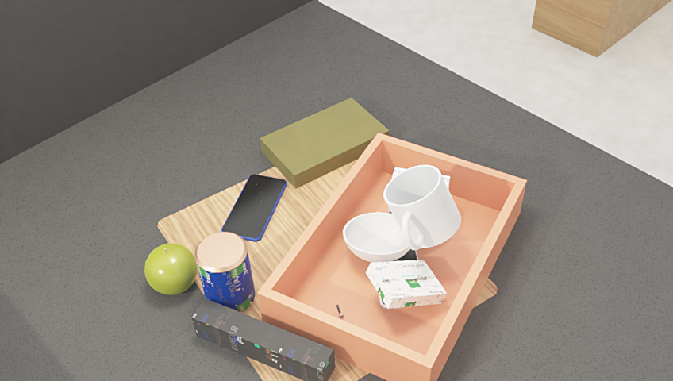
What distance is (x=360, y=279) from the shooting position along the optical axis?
1.125m

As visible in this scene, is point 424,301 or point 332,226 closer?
point 424,301

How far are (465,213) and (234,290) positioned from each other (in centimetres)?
40.7

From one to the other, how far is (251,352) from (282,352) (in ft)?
0.184

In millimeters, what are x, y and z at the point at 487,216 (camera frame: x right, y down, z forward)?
(247, 42, 1208)

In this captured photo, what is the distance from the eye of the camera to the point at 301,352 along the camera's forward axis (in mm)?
986

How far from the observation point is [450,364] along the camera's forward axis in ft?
3.341

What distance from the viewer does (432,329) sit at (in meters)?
1.056

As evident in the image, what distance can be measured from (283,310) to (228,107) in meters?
0.550

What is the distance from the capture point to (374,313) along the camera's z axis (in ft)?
3.538

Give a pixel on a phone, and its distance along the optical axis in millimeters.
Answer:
(255, 207), 1232 millimeters

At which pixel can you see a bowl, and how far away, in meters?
(375, 237), 1.167 meters

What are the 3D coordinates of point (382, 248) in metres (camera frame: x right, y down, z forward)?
(0.071, 0.090, 1.144)

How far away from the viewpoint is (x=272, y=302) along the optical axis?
1.018 m

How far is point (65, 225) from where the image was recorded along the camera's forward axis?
1.229 meters

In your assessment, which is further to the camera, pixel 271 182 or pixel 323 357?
pixel 271 182

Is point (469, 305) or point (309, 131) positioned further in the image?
point (309, 131)

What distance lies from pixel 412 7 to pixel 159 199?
182.8 centimetres

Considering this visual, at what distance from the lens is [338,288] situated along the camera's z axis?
1.113 m
